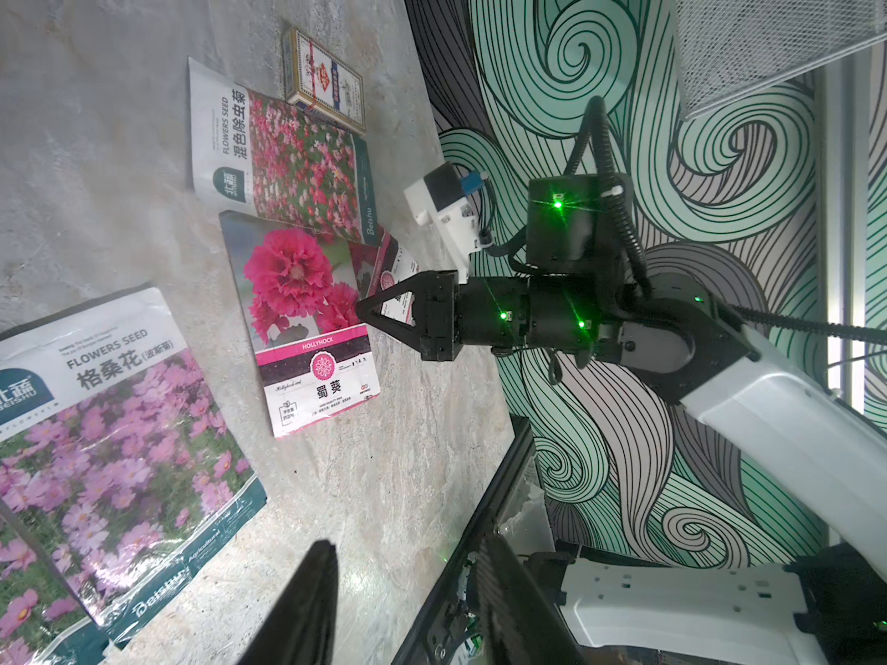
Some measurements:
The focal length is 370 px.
Left of the end effector or right of it, where's the red-pink mix packet at (285, 156)? left
Along the hand's up/down axis, how far is the red-pink mix packet at (285, 156) from the gripper's pointing line in millimeters? up by 74
What distance separates the red-pink mix packet at (285, 156) from the camera in millimeters? Digits only. 333
